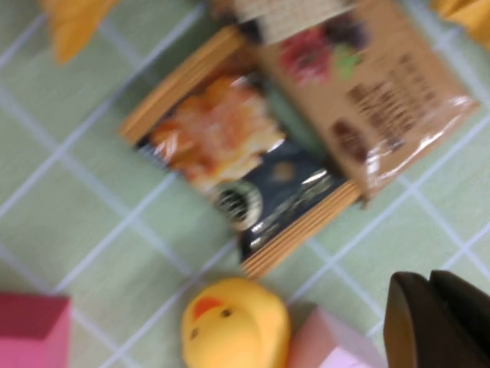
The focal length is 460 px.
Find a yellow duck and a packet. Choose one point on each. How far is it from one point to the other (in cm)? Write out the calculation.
Yellow duck: pixel (235, 323), depth: about 17.7 cm
Packet: pixel (207, 126), depth: about 18.4 cm
Gap across the image: about 7.8 cm
Depth gap = 18.4 - 17.7 = 0.7 cm
Straight-line distance = sqrt(gap across the image^2 + depth gap^2) = sqrt(7.8^2 + 0.7^2) = 7.8 cm
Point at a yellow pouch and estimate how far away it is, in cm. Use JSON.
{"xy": [75, 19], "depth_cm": 16.7}
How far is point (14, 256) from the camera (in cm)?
20.8
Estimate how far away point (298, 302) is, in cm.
21.8
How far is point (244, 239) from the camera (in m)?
0.197
